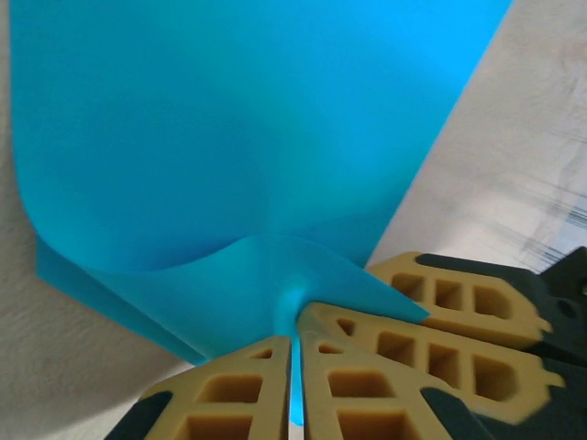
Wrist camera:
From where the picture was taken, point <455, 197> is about 16.6 cm away.
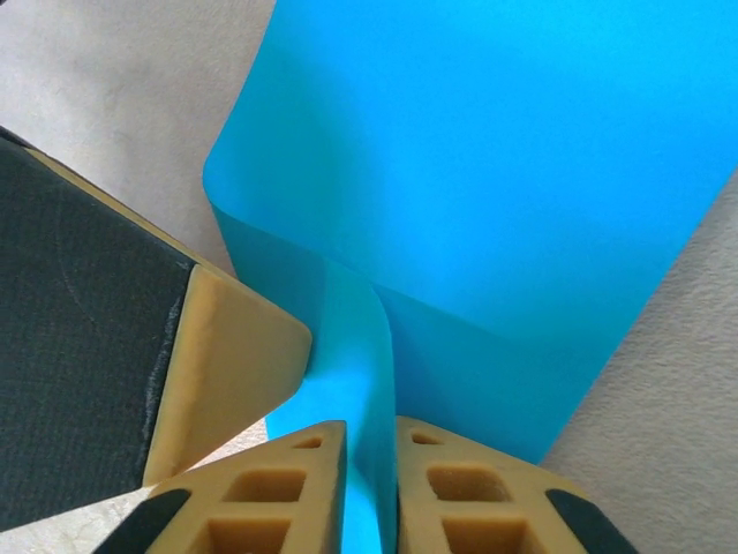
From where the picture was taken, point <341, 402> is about 9.8 cm away.
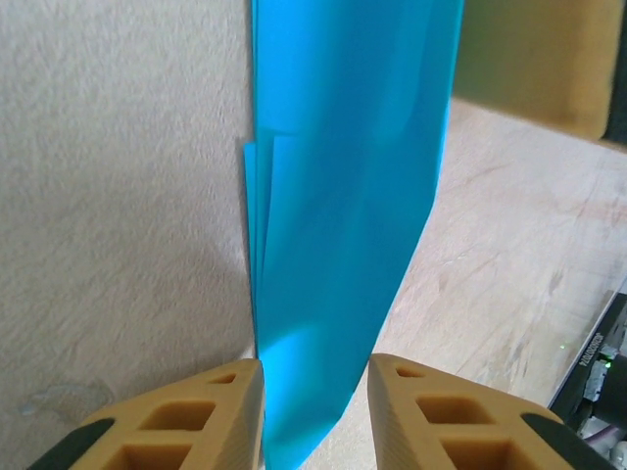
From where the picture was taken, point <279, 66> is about 8.4 cm away.
